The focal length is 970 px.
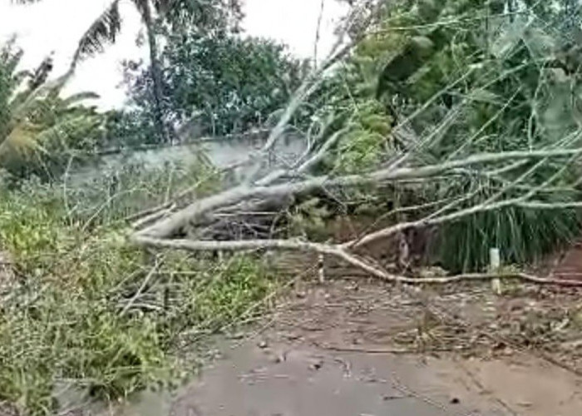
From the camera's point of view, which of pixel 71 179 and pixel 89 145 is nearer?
pixel 71 179

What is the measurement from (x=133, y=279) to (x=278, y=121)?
152 cm

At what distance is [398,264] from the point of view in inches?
330

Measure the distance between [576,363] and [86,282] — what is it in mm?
3813

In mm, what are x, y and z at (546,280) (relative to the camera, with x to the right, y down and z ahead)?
(753, 214, 2846)

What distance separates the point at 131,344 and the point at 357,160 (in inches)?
82.7

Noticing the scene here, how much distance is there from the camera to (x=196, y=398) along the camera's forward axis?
5516mm

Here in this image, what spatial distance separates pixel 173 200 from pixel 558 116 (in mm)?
3873

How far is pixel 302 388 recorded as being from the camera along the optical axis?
5883 mm

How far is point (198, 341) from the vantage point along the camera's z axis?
183 inches

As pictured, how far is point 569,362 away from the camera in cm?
614

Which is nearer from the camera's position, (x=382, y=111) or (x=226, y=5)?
(x=382, y=111)

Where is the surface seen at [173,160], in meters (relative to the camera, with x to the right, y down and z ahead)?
(-0.80, -0.32, 6.55)

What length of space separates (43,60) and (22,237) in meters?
6.21

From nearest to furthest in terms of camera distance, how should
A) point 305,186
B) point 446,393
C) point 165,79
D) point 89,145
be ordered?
point 305,186, point 446,393, point 89,145, point 165,79

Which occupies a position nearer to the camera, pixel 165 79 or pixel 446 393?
pixel 446 393

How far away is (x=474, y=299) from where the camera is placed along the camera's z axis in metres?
7.51

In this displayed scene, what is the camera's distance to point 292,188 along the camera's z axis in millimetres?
4133

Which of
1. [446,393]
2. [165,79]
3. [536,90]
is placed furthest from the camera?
[165,79]

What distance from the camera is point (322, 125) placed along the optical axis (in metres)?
5.46

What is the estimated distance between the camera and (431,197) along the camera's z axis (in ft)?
20.6

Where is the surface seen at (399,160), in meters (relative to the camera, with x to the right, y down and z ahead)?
(0.48, -0.21, 4.24)

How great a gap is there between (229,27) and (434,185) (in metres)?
5.86
